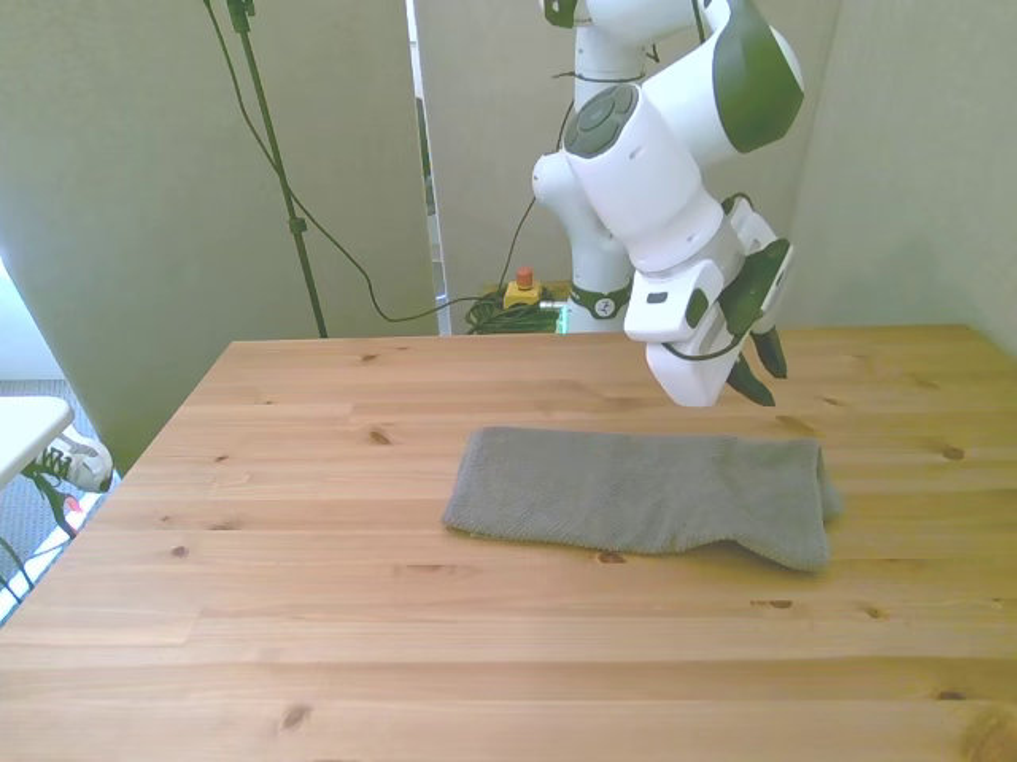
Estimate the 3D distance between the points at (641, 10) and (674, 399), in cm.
40.1
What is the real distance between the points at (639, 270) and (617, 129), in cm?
12.9
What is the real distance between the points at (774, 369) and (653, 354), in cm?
18.6
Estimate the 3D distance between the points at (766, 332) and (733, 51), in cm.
26.2
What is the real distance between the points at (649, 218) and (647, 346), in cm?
11.7
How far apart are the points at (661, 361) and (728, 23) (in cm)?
28.1
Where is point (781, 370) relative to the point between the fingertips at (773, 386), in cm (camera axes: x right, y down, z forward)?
0.8, -1.7, -0.2
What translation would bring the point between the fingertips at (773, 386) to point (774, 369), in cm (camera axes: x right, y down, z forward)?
0.2, -1.8, 0.2
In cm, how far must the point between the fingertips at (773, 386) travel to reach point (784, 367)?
2.3
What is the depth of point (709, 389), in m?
0.56
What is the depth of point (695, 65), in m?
0.51
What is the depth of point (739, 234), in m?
0.58
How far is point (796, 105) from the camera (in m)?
0.50
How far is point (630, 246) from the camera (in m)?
0.53
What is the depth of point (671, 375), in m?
0.55
